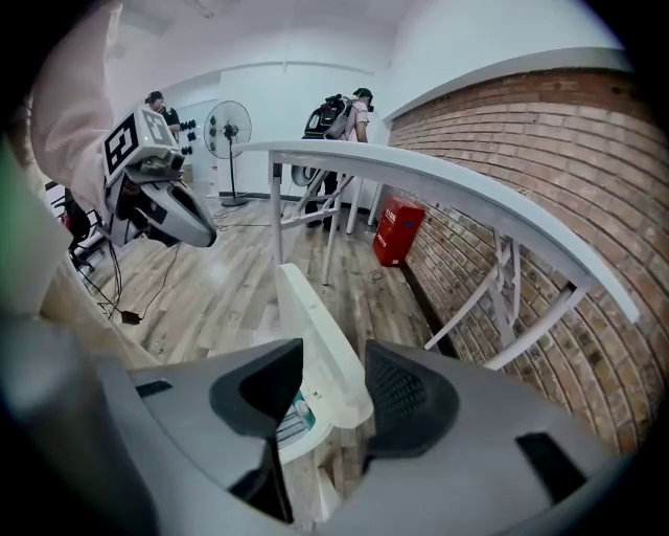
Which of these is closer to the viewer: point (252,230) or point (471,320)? Point (471,320) is closest.
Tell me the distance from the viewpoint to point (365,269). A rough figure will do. Maybe 124 cm.
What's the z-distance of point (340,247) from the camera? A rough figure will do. The depth is 145 cm.
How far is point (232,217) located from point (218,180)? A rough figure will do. Estimated: 121 cm.
